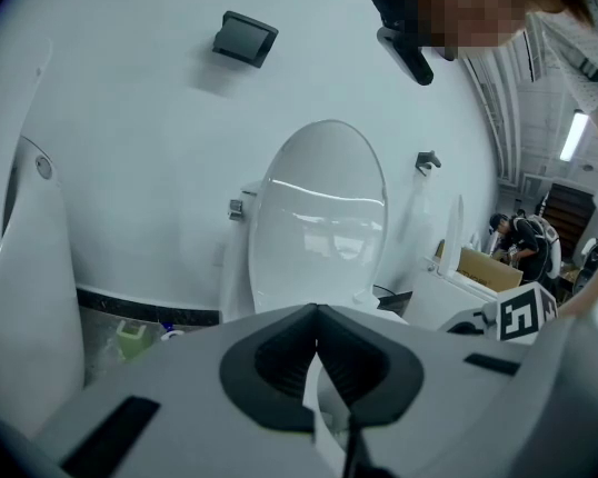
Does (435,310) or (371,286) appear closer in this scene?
(371,286)

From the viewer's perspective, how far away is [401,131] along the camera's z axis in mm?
693

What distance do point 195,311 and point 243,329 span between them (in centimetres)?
69.0

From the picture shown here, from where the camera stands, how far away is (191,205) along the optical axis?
483 mm

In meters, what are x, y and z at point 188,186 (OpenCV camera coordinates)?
(-0.345, -0.157, 0.459)

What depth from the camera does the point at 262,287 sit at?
0.30m

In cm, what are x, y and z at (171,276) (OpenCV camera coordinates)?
(-45.7, 13.9, 52.9)

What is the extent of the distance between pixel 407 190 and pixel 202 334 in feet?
3.61

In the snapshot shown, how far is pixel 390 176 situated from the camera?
2.509ft

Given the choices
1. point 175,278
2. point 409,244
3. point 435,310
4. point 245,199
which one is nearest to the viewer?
point 245,199

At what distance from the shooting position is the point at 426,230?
111.4 cm

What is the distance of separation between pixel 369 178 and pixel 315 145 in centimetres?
17.1

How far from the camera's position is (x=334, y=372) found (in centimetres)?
8.9

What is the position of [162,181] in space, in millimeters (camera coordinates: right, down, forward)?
(-420, -166, 423)

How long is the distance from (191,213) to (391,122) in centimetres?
96.4

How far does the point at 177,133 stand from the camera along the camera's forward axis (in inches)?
15.31

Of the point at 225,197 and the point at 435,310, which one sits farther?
the point at 435,310

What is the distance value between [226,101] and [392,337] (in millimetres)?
636

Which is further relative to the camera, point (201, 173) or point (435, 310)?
point (435, 310)

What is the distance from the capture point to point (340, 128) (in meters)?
0.32

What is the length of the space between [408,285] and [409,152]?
109.8 cm

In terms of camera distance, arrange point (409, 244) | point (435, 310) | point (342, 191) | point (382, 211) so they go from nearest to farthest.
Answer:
1. point (342, 191)
2. point (382, 211)
3. point (435, 310)
4. point (409, 244)

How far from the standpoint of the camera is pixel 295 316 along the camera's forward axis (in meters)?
0.10
